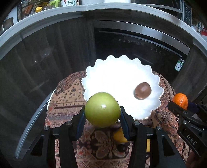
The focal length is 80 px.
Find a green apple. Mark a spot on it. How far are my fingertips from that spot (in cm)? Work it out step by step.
Where the fingertips would meet: pixel (102, 108), depth ≈ 13.1 cm
Green apple: pixel (102, 109), depth ≈ 8.8 cm
Ahead = object depth − fingertip depth = 8.8 − 13.1 = -4.3 cm
Right of the fingertips ≈ 0.0 cm
Down from the fingertips ≈ -1.0 cm
Straight-line distance = √(ahead² + right² + down²) = √((-4.3)² + 0.0² + (-1.0)²) = 4.4 cm
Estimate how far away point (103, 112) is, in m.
0.09
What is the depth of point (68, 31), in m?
0.30
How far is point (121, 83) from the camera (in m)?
0.32
